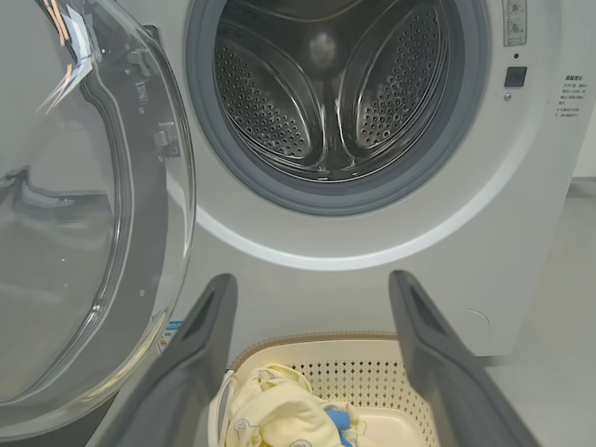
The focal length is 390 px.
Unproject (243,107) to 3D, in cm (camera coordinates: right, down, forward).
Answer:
(-6.7, -14.2, 48.7)

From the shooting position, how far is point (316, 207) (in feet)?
1.693

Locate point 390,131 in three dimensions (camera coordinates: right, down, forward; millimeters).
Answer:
(119, -117, 503)

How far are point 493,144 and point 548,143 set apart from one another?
2.40 inches

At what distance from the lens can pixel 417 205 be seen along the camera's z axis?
51.7 cm

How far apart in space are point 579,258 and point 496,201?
0.618 m

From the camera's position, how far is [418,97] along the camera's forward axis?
48.0 cm

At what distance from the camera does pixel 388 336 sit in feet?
1.734

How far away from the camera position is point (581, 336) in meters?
0.698

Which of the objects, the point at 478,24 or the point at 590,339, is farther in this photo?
the point at 590,339

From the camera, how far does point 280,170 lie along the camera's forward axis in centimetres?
51.6

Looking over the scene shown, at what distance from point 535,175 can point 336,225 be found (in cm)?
25.5

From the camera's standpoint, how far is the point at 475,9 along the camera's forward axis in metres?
0.405

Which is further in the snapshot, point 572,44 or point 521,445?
point 572,44

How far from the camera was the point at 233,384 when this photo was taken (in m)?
0.471

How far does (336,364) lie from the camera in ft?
1.811

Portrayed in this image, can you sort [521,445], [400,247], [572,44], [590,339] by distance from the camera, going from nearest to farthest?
[521,445], [572,44], [400,247], [590,339]

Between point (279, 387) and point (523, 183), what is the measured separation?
0.386 m

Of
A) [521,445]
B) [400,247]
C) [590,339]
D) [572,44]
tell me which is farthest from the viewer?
[590,339]

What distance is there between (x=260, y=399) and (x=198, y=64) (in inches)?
14.84

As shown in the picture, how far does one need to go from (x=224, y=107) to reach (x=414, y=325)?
0.435 metres

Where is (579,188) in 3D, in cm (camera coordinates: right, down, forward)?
(93.2, -11.5, 125.9)

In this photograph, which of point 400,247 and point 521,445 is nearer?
point 521,445
